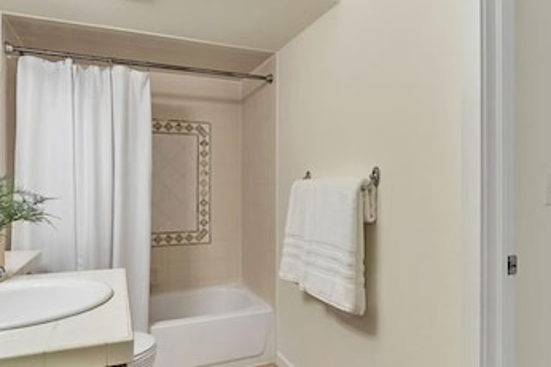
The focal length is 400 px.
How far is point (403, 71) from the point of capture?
1500 mm

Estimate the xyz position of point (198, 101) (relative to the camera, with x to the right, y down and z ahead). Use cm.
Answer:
(-62, -67, 333)

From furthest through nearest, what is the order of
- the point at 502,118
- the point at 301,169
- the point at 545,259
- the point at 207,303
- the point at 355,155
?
the point at 207,303 → the point at 301,169 → the point at 355,155 → the point at 545,259 → the point at 502,118

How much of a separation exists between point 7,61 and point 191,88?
4.24 feet

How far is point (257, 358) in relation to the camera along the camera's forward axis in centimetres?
267

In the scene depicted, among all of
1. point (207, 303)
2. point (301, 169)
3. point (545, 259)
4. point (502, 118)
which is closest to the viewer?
point (502, 118)

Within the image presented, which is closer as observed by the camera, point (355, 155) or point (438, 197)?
point (438, 197)

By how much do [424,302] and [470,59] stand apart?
83cm

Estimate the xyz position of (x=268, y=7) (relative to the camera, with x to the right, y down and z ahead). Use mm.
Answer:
(-28, -886, 2022)

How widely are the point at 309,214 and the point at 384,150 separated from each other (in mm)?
537

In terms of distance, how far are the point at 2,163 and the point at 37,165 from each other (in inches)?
7.0

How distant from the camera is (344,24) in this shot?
1.91 metres

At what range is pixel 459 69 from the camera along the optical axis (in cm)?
125

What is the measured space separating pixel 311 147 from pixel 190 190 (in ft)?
4.68

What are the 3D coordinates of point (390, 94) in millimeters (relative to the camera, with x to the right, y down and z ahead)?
(462, -350, 1568)

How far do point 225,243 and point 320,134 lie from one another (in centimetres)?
165

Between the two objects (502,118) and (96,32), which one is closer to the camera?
(502,118)

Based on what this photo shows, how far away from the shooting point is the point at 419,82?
1420mm

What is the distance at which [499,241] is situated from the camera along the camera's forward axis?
117 cm

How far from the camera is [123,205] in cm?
245

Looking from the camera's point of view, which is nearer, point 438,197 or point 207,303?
point 438,197

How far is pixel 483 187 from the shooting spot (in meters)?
1.16

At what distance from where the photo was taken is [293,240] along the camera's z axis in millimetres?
2134
